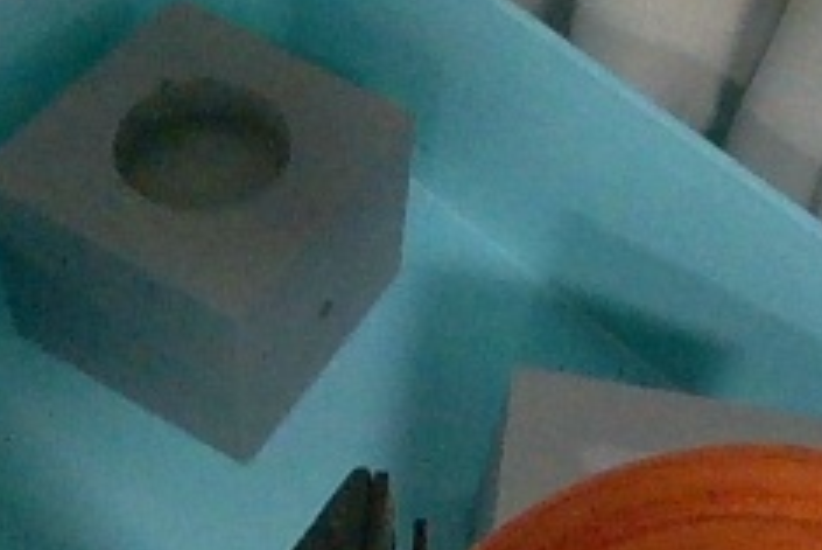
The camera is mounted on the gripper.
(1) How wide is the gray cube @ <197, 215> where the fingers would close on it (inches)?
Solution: 4.7 in.
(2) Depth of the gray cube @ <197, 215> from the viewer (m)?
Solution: 0.387 m.
